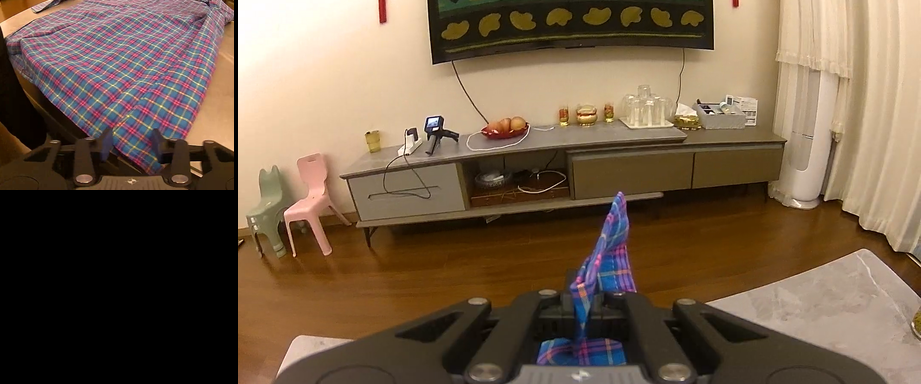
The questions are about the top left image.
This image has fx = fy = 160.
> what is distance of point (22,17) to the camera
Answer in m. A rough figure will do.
0.48 m
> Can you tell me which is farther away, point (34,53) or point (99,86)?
Point (34,53)
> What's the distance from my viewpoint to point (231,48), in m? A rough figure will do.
0.31 m
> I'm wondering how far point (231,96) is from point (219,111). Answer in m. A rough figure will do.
0.04 m
